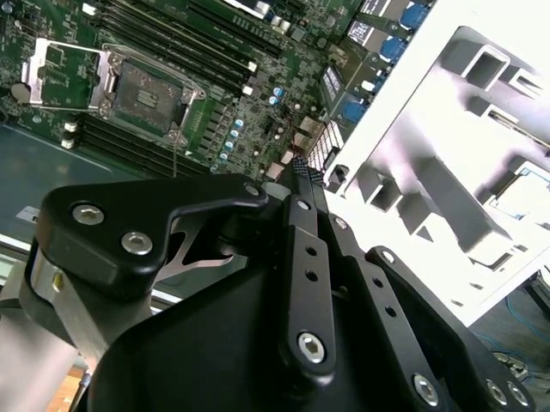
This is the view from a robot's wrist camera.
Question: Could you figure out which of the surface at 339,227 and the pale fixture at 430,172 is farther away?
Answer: pale fixture at 430,172

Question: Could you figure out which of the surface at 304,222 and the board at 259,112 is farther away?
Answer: board at 259,112

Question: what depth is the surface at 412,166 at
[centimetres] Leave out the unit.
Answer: 38.3

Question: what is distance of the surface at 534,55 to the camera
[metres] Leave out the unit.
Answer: 0.315

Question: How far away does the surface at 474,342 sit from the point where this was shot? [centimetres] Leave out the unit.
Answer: 8.9

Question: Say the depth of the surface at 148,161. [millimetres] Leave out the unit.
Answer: 372

